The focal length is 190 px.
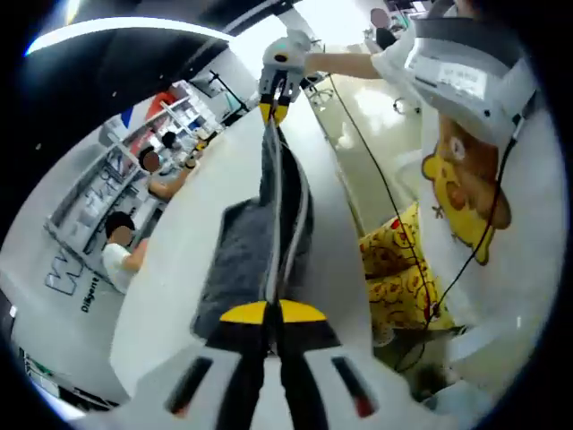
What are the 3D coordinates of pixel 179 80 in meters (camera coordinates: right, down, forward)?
(-3.293, -4.386, 4.260)

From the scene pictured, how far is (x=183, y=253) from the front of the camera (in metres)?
0.58

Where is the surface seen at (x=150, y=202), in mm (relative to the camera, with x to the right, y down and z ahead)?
(-1986, -196, 2378)

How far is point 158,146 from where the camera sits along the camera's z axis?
302.9 centimetres

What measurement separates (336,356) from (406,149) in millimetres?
1873

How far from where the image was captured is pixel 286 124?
2.621ft

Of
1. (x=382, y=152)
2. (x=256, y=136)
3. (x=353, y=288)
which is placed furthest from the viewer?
(x=382, y=152)

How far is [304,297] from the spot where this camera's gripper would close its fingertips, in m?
0.15

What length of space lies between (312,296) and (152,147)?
2091mm

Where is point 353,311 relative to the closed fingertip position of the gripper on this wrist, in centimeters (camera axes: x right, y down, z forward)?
(9.4, 7.1, 8.2)

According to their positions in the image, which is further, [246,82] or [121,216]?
[246,82]

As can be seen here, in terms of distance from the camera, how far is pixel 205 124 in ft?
15.25

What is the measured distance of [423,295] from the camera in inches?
12.55

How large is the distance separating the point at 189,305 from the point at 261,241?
0.850 feet

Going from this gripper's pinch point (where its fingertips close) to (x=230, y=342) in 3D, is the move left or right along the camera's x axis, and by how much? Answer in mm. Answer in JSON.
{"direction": "left", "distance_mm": 19}

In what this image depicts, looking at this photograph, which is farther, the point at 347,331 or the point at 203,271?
the point at 203,271

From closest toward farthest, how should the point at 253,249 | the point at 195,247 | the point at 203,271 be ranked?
1. the point at 253,249
2. the point at 203,271
3. the point at 195,247

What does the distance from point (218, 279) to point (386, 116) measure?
2511 mm

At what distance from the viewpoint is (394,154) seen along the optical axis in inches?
56.72

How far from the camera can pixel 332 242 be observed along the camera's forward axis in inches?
11.56

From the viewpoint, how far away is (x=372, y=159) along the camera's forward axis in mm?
1572

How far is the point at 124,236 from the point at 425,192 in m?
1.74

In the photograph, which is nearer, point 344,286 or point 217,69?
point 344,286

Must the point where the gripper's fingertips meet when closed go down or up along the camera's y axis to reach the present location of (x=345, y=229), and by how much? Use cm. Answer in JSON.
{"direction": "up", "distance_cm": 2.8}

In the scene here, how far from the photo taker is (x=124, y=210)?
2.40 metres

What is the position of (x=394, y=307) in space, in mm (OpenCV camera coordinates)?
(285, 231, 371)

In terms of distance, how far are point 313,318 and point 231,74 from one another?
6.99 meters
